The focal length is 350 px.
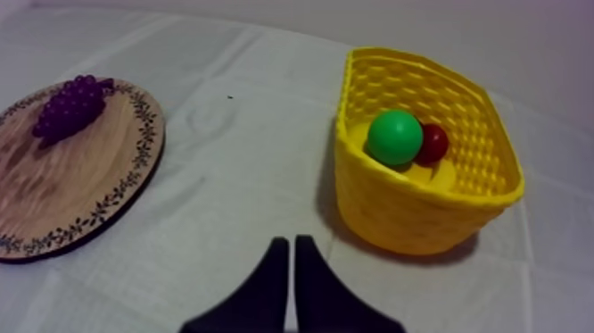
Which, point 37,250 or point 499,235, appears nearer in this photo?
point 37,250

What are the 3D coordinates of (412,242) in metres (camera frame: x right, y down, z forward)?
(0.100, 0.066, 0.284)

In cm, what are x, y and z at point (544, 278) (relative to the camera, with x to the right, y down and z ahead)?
(28.0, 12.7, 30.6)

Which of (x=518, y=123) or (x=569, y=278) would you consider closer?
(x=569, y=278)

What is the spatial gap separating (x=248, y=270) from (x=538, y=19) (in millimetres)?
630

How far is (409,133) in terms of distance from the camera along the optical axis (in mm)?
362

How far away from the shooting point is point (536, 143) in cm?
49.0

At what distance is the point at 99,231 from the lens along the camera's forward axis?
286 mm

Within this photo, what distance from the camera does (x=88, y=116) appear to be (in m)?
0.376

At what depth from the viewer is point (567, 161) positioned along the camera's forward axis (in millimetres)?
472

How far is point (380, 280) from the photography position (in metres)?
0.293

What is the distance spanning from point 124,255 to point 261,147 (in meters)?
0.193

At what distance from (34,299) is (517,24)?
785 millimetres

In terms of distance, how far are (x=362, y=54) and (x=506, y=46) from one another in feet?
1.205

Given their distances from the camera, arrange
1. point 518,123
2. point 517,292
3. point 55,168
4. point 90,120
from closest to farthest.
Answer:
point 517,292 < point 55,168 < point 90,120 < point 518,123

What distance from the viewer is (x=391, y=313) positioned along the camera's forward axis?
0.270m

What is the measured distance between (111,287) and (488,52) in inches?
26.39

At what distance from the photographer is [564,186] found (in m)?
0.424

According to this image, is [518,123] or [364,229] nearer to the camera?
[364,229]

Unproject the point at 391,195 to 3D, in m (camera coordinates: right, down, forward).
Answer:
(0.069, 0.022, 0.247)

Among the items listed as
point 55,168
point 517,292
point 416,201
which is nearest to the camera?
point 416,201

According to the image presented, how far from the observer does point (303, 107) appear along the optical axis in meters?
0.456

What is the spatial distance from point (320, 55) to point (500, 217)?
38.3 centimetres
